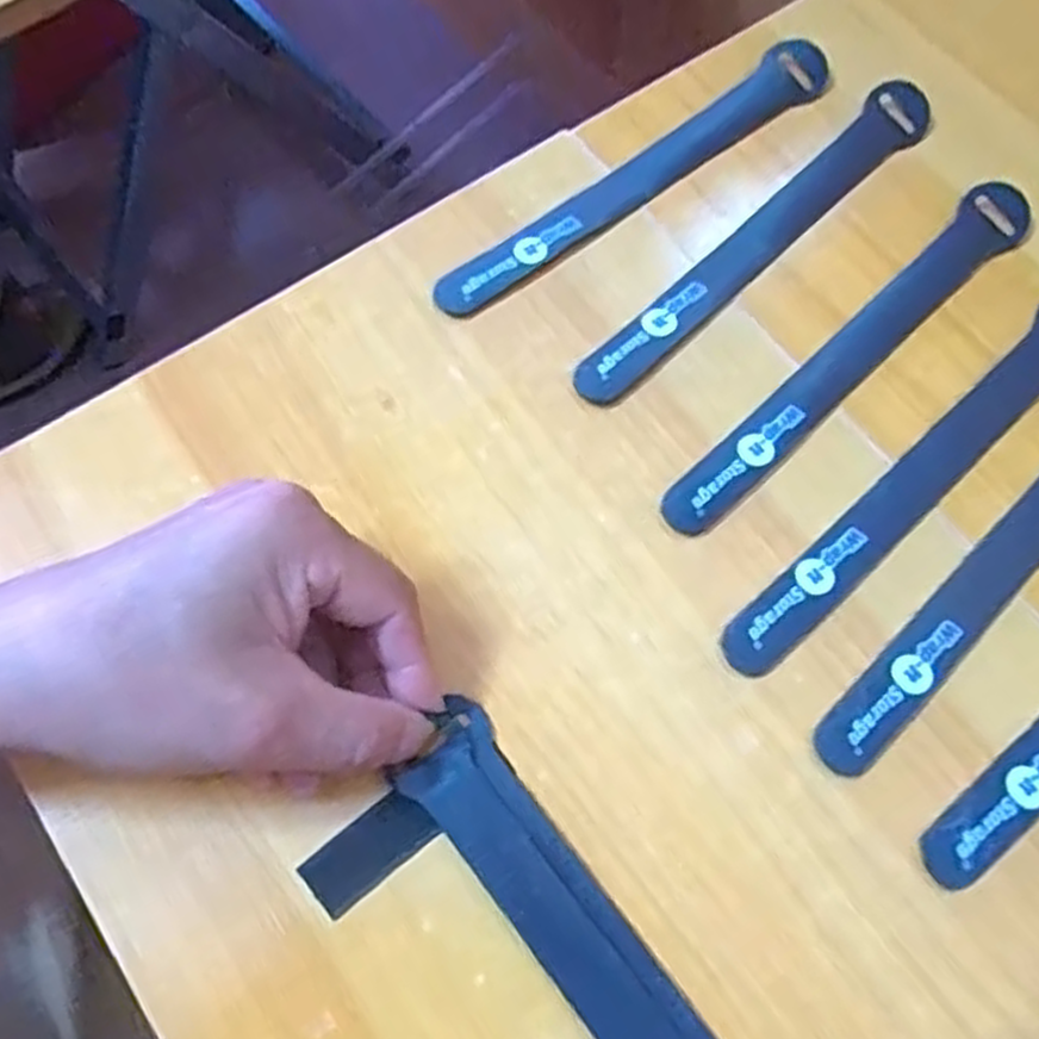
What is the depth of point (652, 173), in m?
0.374
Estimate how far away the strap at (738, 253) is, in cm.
36.9
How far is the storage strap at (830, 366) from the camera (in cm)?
35.2
